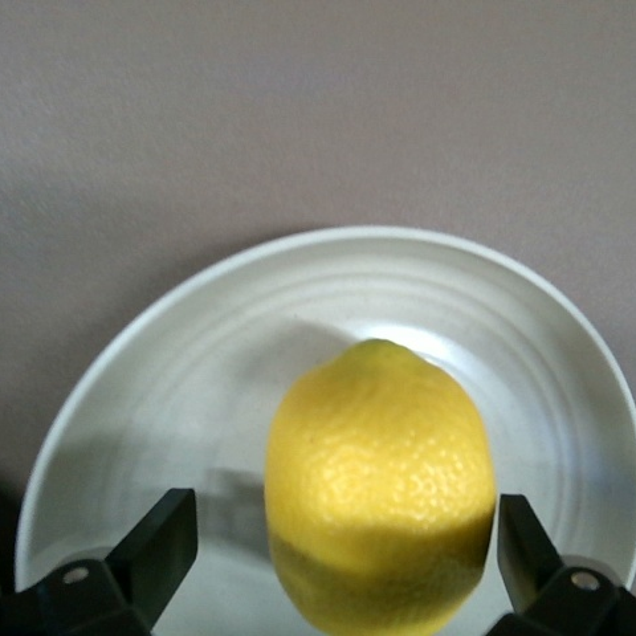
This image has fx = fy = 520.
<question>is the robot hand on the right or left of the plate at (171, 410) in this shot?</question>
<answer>right</answer>
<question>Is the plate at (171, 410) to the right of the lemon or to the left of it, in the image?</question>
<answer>left</answer>
